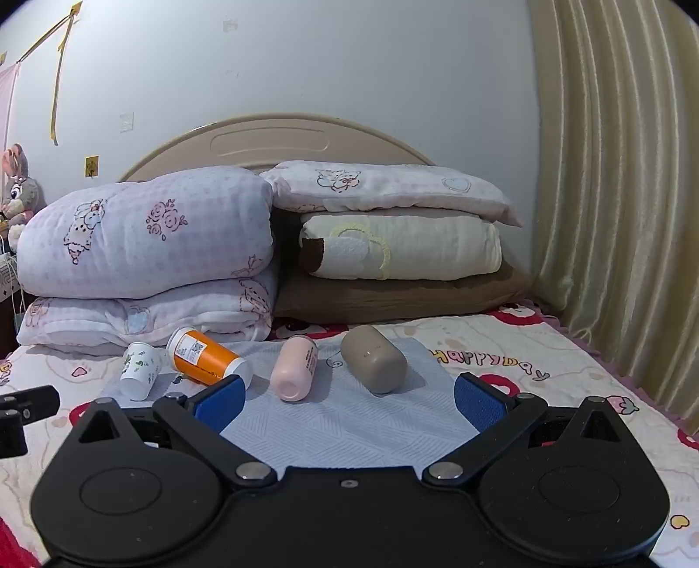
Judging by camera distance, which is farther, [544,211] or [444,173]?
[544,211]

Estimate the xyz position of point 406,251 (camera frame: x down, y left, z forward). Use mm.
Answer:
(-113, -126, 697)

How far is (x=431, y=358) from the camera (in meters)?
0.575

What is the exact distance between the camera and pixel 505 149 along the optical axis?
1115mm

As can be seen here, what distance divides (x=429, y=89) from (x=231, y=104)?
729 millimetres

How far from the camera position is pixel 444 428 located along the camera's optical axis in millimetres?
403

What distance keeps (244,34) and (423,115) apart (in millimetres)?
749

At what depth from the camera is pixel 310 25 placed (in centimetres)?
86.8

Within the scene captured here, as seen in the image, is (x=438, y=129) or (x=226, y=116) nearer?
(x=226, y=116)

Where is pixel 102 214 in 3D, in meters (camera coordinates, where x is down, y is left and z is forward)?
(-0.175, 0.486, 0.489)

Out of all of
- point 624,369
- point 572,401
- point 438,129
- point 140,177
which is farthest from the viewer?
point 438,129

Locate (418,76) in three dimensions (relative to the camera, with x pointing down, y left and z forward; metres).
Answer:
(-0.849, -0.259, 0.983)

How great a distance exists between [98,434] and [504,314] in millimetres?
845

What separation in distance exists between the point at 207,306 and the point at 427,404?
0.419m

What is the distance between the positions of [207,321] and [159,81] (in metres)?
1.036

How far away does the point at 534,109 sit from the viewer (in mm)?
1061

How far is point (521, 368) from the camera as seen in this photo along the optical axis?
572mm

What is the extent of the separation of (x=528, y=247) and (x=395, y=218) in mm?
896

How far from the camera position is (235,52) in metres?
0.875

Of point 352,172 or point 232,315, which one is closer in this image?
point 232,315

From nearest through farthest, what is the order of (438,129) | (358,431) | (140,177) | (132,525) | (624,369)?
1. (132,525)
2. (358,431)
3. (624,369)
4. (140,177)
5. (438,129)

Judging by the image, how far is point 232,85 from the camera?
3.032 ft

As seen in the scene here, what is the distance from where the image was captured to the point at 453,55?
3.137 ft
